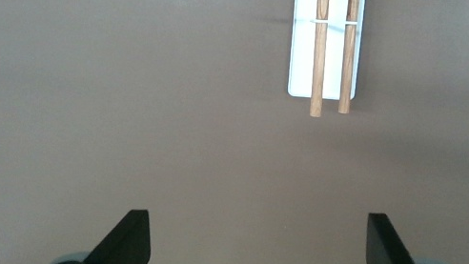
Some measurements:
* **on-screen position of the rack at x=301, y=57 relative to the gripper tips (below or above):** above
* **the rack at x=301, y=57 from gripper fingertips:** 43 centimeters
